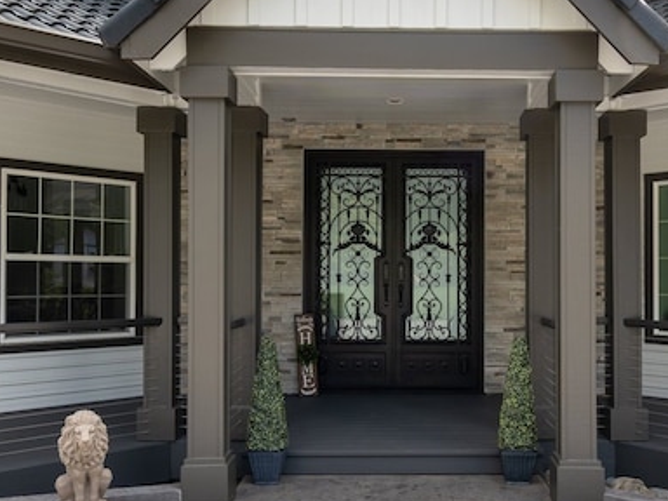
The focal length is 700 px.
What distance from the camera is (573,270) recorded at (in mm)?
4375

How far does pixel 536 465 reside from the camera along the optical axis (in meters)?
5.02

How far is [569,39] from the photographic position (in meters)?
4.32

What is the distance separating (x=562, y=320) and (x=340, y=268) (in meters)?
3.43

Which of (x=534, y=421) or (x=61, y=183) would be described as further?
(x=61, y=183)

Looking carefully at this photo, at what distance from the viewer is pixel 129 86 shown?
18.1 ft

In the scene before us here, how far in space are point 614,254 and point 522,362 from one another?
1262 mm

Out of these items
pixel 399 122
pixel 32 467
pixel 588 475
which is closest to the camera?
pixel 588 475

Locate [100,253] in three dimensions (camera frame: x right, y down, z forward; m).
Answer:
(-2.16, 0.03, 6.82)

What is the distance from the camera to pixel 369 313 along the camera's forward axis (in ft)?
24.5

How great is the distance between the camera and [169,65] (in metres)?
4.66

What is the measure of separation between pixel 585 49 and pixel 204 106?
2.46m

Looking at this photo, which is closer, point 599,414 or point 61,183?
point 599,414

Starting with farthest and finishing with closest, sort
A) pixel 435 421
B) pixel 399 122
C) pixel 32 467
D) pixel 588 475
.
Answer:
pixel 399 122
pixel 435 421
pixel 32 467
pixel 588 475

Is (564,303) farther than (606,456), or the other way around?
(606,456)

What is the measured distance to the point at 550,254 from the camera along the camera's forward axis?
564cm

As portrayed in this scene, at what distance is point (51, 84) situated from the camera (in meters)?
5.34

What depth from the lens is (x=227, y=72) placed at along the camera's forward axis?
14.9 ft

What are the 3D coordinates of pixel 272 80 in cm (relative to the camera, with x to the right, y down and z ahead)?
(-43, -120, 507)

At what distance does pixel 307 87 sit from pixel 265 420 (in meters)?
2.46

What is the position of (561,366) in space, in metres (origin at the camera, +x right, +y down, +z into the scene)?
(1.48, 0.75, 4.40)

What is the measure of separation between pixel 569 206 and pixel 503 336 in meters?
3.08

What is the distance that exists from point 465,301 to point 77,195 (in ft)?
12.9
